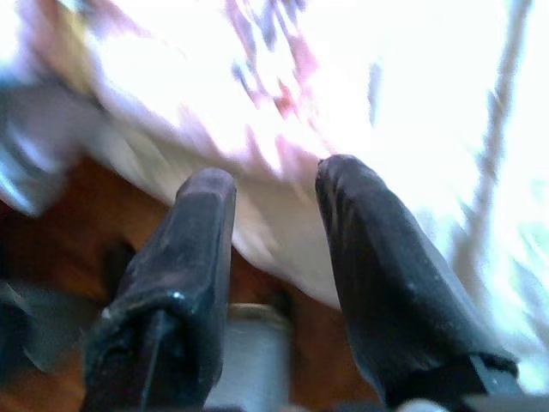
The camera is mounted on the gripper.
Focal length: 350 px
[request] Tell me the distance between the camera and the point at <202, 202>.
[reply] 0.070 m.
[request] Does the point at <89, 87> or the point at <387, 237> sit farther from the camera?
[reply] The point at <89, 87>.
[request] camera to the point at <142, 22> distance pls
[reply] 0.192 m.
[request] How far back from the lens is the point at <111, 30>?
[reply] 0.191 m.
